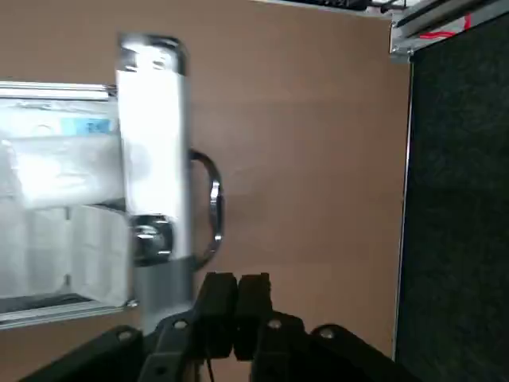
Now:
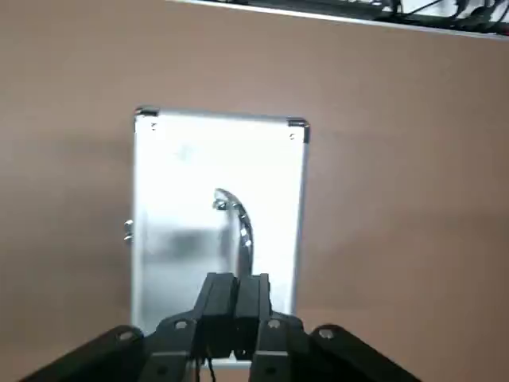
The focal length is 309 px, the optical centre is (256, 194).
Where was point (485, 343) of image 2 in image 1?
[351, 282]
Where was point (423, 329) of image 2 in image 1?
[296, 278]
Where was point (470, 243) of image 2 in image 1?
[328, 195]
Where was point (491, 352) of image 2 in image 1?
[356, 289]
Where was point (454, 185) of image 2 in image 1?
[307, 144]
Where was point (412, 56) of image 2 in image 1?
[254, 24]
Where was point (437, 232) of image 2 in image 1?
[297, 189]
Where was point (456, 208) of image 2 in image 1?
[311, 165]
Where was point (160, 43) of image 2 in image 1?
out of view
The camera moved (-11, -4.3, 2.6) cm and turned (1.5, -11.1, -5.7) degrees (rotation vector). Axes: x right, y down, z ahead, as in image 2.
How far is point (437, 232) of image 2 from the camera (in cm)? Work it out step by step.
In image 1: (297, 189)
Lens distortion: small
With the camera's turn undone = (297, 189) rotated by (-1.5, 11.1, 5.7) degrees = (360, 204)
Shift in x = 360 − 437 = -77 px
Pixels from centre = 360 − 256 = 104 px
Depth = (focal length × move right − pixels from centre × move ahead) ÷ shift = (309 × (-11) − 104 × 2.6) ÷ (-77) = (-3399 − 270.4) ÷ (-77) = -3669.4 ÷ (-77) = 47.7 cm
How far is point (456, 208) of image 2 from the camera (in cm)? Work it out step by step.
In image 1: (311, 165)
Lens distortion: small
With the camera's turn undone = (311, 165) rotated by (-1.5, 11.1, 5.7) degrees = (378, 181)
Shift in x = 378 − 456 = -78 px
Pixels from centre = 378 − 256 = 122 px
Depth = (focal length × move right − pixels from centre × move ahead) ÷ shift = (309 × (-11) − 122 × 2.6) ÷ (-78) = (-3399 − 317.2) ÷ (-78) = -3716.2 ÷ (-78) = 47.6 cm
